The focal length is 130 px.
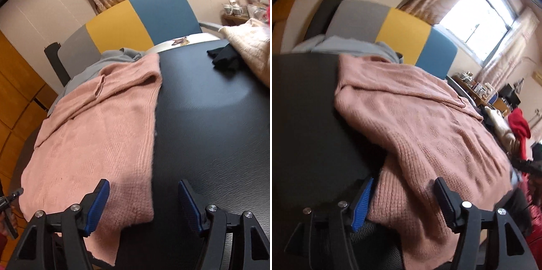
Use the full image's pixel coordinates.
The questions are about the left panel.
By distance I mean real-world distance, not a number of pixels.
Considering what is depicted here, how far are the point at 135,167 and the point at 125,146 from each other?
0.154 feet

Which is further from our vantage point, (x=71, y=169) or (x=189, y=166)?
(x=71, y=169)

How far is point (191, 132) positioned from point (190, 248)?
0.137m

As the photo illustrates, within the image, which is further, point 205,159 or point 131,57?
point 131,57

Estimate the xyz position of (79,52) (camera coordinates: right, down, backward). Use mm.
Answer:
(-456, -688, -869)

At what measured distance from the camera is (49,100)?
1294 millimetres

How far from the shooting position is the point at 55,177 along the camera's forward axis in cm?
22.6

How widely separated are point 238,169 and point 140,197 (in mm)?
112

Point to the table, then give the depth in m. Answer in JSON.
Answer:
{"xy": [218, 128], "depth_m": 0.145}

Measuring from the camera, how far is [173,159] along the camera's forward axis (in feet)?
0.503

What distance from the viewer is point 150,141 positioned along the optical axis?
181 millimetres

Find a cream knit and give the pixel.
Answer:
(259, 51)

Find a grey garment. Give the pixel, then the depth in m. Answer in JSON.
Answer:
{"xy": [113, 57], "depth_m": 0.753}

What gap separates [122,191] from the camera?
0.456 ft

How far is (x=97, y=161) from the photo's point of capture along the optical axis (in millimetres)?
195

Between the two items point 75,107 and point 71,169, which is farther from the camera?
point 75,107

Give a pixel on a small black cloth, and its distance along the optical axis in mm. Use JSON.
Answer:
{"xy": [225, 55], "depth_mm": 198}

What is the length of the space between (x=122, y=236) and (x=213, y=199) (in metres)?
0.110

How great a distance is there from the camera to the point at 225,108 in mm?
156

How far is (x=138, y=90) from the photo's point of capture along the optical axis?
272 mm

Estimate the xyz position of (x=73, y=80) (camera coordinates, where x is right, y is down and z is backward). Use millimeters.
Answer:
(-482, -434, -900)
